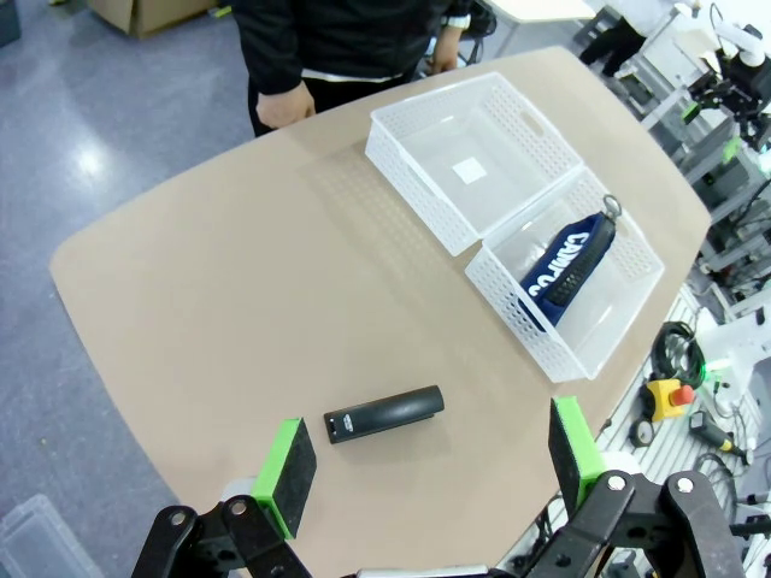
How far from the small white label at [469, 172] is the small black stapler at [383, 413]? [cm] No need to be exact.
40
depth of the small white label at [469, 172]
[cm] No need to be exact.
64
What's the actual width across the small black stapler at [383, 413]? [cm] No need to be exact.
3
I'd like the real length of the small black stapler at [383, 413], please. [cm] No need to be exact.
12
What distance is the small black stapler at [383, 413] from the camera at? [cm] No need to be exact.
42
